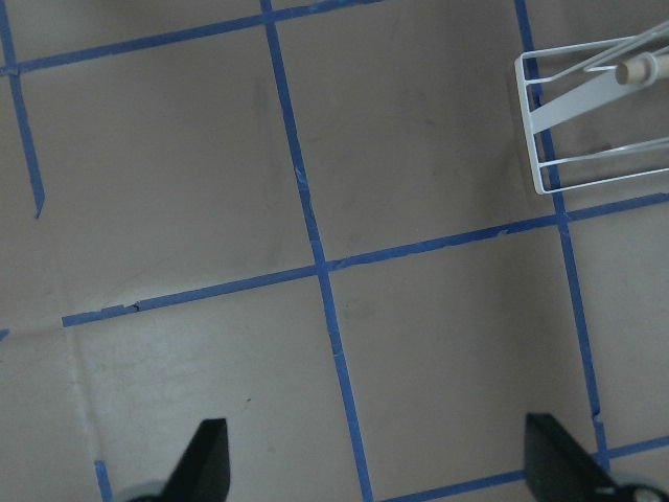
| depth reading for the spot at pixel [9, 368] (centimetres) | 45.8 |
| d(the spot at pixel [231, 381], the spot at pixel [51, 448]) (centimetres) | 18.4 |
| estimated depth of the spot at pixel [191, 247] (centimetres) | 45.9 |
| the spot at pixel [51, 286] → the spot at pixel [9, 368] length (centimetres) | 8.9 |
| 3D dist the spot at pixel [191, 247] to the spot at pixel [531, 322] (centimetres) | 33.4 |
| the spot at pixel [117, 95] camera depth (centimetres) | 45.2 |
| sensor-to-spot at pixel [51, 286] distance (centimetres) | 45.7 |
